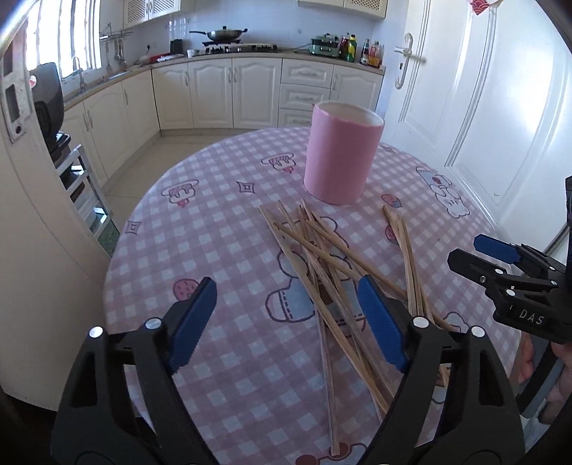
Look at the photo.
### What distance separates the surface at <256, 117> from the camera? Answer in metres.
1.754

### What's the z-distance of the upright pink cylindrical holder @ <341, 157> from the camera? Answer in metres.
0.221

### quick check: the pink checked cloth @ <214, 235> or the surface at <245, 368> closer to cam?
surface at <245, 368>

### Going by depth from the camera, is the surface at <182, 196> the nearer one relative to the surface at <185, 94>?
Yes.

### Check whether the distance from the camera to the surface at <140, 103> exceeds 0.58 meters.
Yes.

